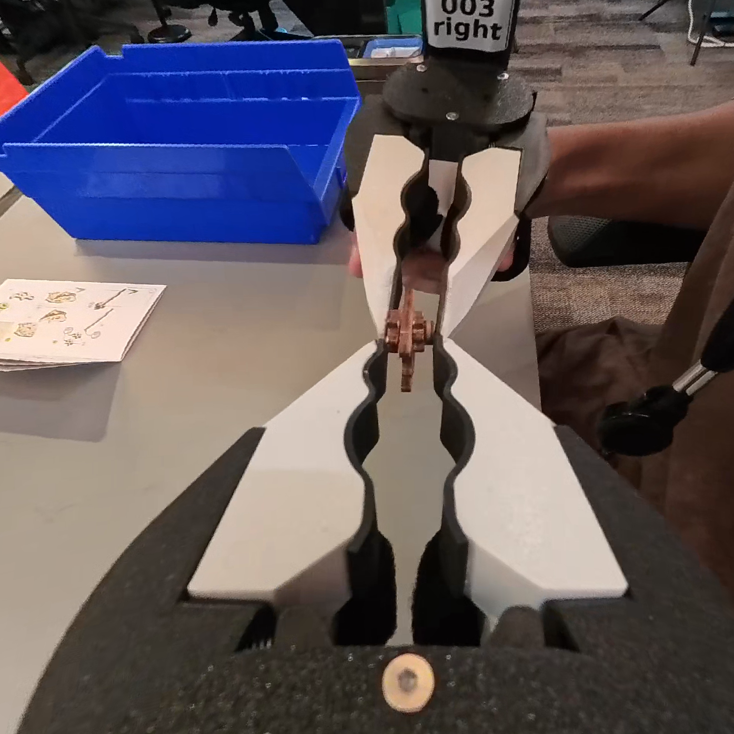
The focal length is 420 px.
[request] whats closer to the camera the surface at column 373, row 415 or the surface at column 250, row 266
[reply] The surface at column 373, row 415.
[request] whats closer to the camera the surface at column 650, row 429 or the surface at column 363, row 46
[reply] The surface at column 650, row 429.
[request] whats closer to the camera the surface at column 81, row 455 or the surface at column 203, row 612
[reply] The surface at column 203, row 612.
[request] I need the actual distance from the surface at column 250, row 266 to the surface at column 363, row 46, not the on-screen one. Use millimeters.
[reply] 1375 millimeters.
